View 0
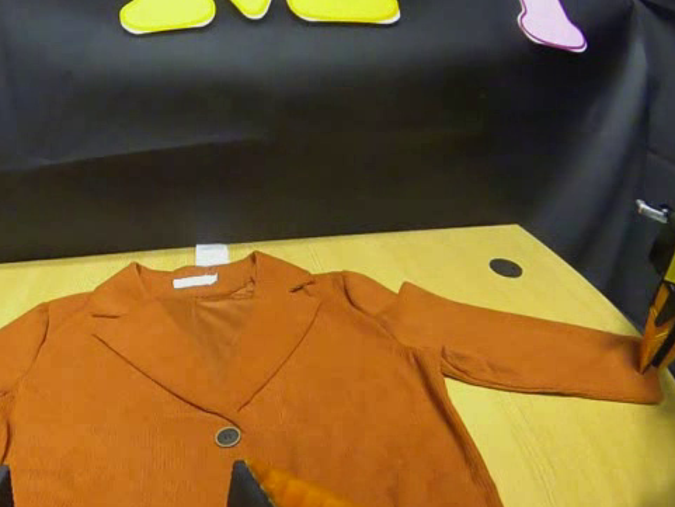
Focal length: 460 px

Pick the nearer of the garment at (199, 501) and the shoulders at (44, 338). The garment
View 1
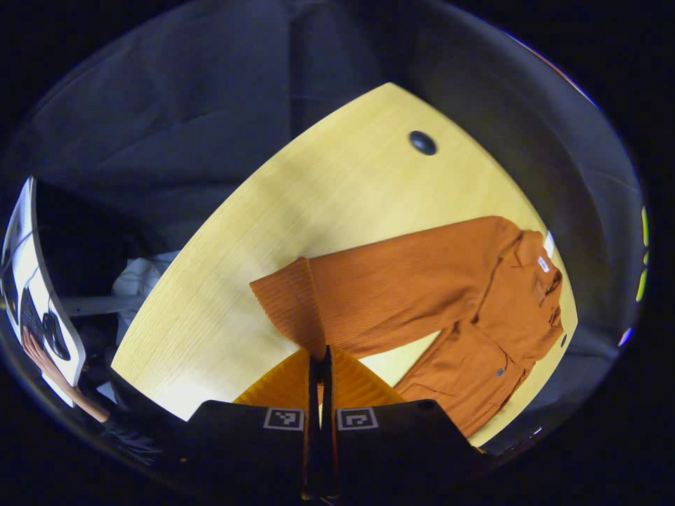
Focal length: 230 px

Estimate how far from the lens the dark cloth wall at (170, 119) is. 31.3 cm
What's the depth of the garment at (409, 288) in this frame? 25.9 cm
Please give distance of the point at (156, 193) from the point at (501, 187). 100.3 cm
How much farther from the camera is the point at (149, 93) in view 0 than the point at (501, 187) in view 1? 14.7 cm
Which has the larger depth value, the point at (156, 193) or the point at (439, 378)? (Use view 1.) The point at (156, 193)
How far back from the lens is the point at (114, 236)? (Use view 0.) 57.6 cm
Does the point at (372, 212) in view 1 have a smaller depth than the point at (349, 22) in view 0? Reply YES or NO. YES
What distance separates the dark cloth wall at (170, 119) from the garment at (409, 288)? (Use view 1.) 61.1 cm
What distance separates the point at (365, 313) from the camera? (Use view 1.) 24.6 cm
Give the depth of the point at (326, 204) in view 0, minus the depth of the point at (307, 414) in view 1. 57.2 cm
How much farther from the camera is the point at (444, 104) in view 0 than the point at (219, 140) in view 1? 12.5 cm
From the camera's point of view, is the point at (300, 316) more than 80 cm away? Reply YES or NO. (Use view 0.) NO
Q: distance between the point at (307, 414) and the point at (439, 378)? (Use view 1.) 27.7 cm
